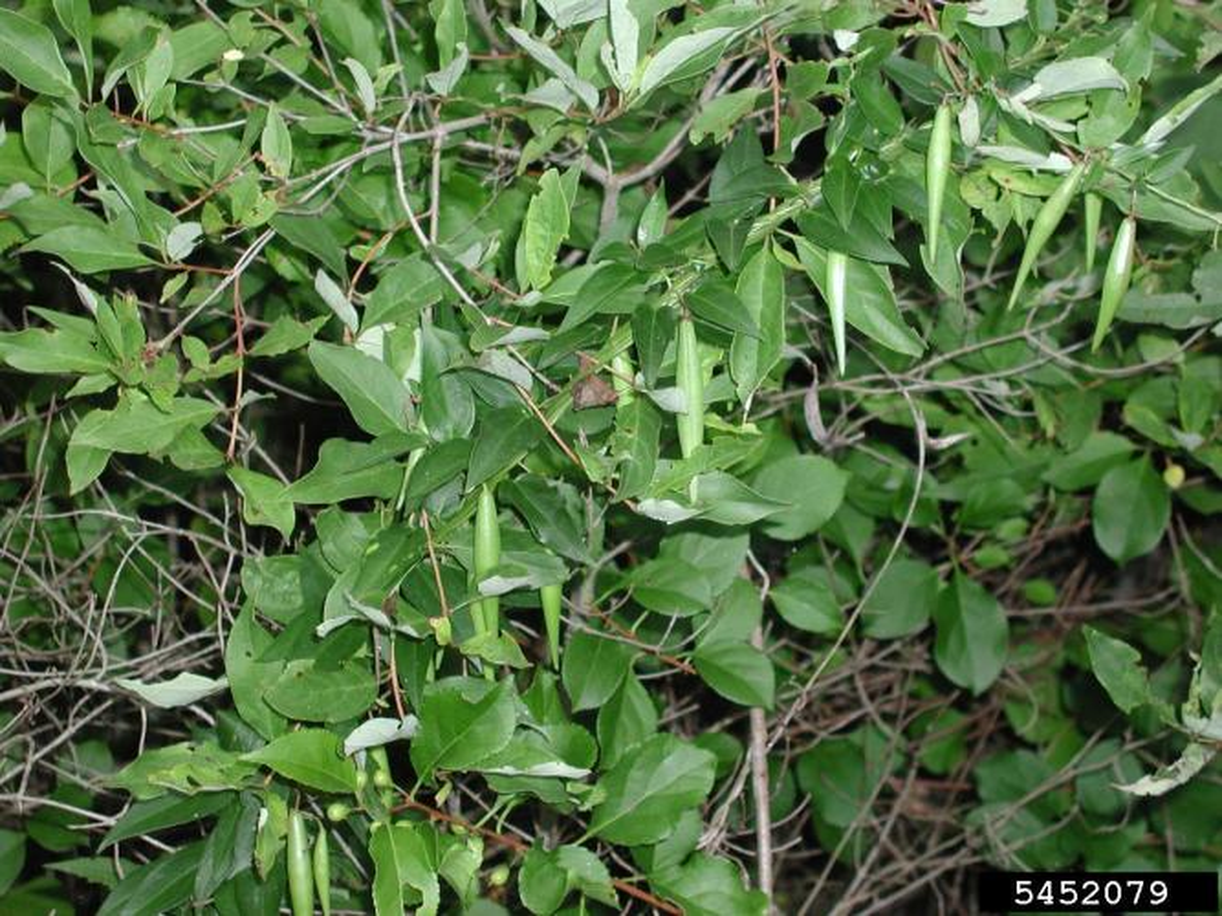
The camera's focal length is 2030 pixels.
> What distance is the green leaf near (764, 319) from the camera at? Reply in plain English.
Roughly 30.5 inches.
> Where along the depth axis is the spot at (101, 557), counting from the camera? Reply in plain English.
Close to 40.7 inches.
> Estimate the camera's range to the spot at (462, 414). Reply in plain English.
Its depth is about 30.1 inches.
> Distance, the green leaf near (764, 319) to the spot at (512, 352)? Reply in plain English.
Looks like 3.9 inches.
